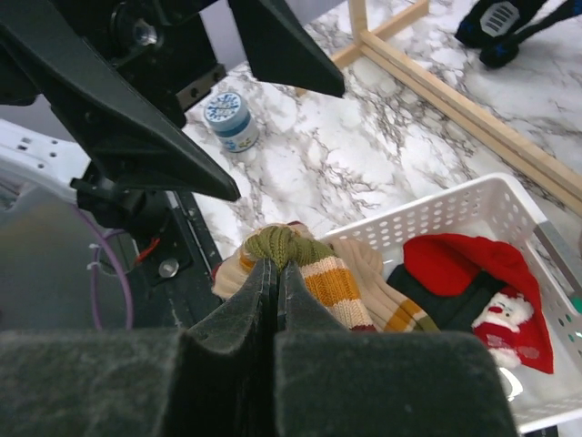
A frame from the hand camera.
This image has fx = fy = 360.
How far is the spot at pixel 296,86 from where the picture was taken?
about 22.1cm
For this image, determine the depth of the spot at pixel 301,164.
about 53.3cm
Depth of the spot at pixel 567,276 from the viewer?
about 29.9cm
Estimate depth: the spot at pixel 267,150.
about 56.5cm
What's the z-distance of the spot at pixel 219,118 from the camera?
about 52.5cm
